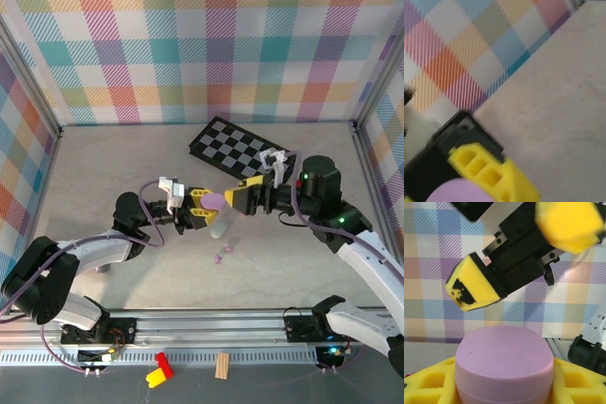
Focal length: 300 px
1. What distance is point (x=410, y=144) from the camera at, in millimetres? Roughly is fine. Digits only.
205
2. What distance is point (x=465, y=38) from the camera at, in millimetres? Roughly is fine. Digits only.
782
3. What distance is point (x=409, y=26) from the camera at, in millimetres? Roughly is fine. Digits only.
700
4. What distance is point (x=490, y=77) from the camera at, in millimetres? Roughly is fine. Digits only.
850
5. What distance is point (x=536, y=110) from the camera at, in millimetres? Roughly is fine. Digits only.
657
